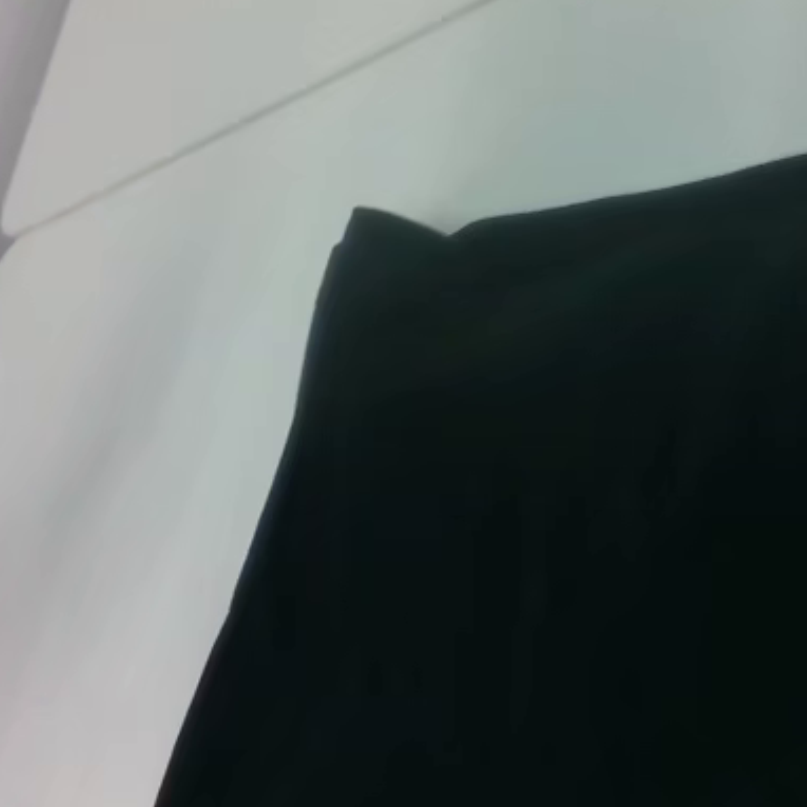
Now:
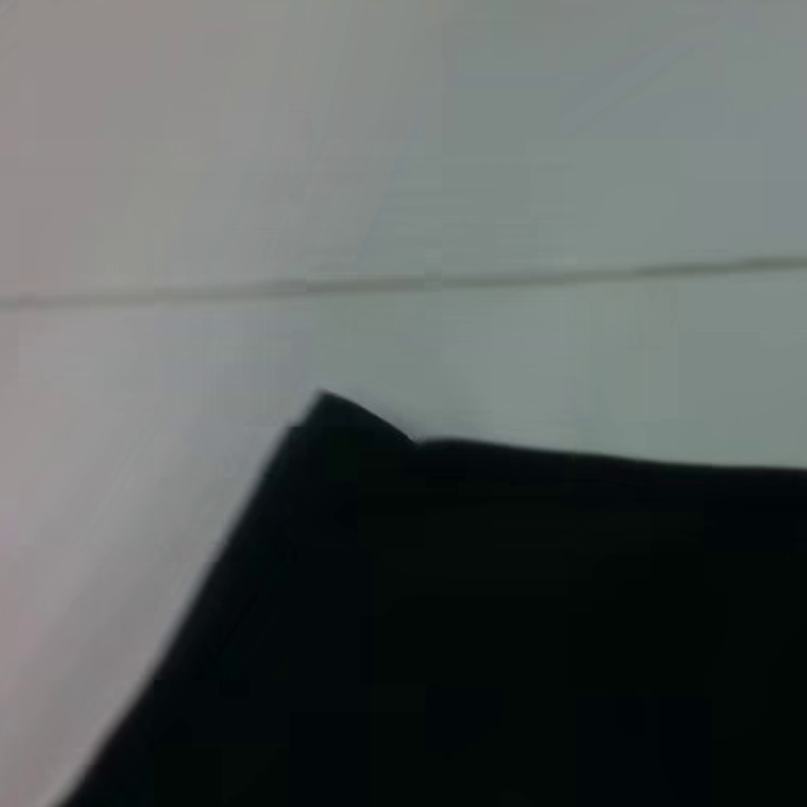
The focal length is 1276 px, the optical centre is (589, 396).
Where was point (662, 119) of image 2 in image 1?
out of view
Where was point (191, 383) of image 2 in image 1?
[486, 110]
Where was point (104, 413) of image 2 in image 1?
[411, 174]
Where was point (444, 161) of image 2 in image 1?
out of view
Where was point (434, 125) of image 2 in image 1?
out of view
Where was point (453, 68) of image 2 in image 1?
out of view
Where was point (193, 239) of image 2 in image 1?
out of view
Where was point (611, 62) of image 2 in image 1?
out of view
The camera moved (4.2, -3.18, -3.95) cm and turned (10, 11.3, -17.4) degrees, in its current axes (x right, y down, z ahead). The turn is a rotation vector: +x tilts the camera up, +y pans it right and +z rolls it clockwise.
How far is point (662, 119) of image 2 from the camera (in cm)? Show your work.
Match in image 1: out of view, so can't triangulate
Depth ≈ 41.1 cm
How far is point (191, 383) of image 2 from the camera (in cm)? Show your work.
Match in image 1: (486, 110)
Lens distortion: small
Without the rotation = (486, 110) rotated by (-10, -11.3, 17.4) degrees = (293, 274)
Parallax in y = 274 - 383 = -109 px
Pixels from centre = 274 - 396 = -122 px
Depth = (focal length × move down - pixels from centre × move ahead) / parallax = (1276 × (-3.18) - (-122) × (-3.95)) / (-109) = (-4057.68 - 481.9) / (-109) = -4539.58 / (-109) = 41.6 cm
